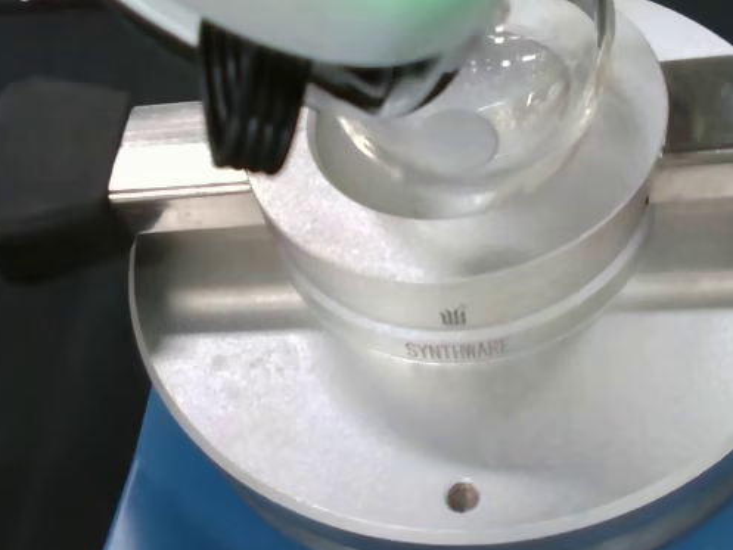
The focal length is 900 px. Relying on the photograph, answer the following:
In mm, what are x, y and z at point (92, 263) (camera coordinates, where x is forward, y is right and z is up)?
(183, -55, 2)

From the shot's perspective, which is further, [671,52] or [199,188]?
[671,52]

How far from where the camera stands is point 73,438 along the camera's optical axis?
275mm

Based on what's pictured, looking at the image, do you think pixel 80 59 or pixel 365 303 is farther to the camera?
pixel 80 59

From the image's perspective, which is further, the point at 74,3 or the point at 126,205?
the point at 74,3

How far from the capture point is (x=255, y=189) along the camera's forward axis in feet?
0.533

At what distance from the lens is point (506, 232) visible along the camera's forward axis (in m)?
0.152

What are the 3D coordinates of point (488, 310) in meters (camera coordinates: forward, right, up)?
(0.155, 0.021, -0.006)

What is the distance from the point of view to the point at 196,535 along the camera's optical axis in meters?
0.190

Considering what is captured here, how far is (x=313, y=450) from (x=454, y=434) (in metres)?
0.026

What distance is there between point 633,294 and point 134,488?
114 mm

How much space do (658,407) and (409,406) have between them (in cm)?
4.4

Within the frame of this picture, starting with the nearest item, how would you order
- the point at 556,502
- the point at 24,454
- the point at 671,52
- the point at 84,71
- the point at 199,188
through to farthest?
the point at 556,502 < the point at 199,188 < the point at 671,52 < the point at 24,454 < the point at 84,71

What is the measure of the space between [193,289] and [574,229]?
0.078 meters

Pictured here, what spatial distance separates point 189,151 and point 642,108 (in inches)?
3.33

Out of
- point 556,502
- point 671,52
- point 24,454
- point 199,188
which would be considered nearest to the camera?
point 556,502

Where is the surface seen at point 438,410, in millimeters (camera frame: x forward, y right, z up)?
(162, 13, -25)

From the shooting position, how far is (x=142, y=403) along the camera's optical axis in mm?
278

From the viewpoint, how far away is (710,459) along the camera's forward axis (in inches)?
5.85

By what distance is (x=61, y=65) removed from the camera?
37.1 cm

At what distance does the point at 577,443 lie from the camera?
6.06 inches

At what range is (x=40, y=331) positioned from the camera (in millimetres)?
299

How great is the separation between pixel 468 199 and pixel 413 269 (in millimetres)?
16
